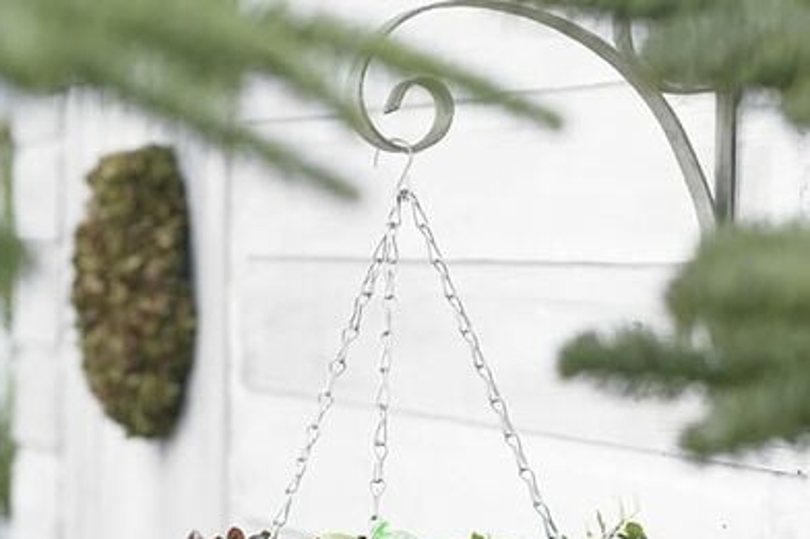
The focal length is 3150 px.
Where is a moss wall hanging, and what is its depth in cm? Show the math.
Position in the image: (137, 290)
Edges: (133, 151), (141, 436)
Size in the image = √((141 − 133)² + (436 − 151)²) = 285 px
Actual size ≈ 31.1 cm
Distance from the camera = focal length × actual size ÷ size in the image = 3150 × 31.1 ÷ 285 = 343.7 cm
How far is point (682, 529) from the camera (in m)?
2.337
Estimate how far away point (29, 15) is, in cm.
97.5
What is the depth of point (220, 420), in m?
3.300
